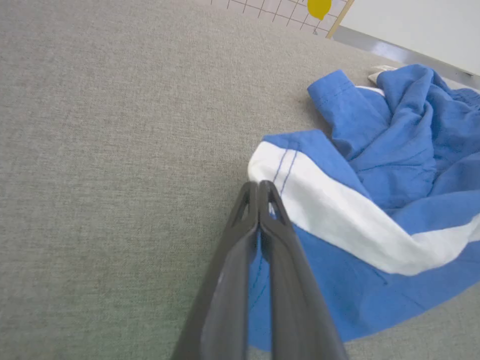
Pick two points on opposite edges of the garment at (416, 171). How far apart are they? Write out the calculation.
Physical span ≈ 18.7 cm
Opposite edges: (377, 89), (472, 284)
Span in pixels = √((472 - 377)² + (284 - 89)²) = 217 px
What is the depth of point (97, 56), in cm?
18.5
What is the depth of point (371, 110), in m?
0.225
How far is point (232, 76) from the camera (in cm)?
21.9
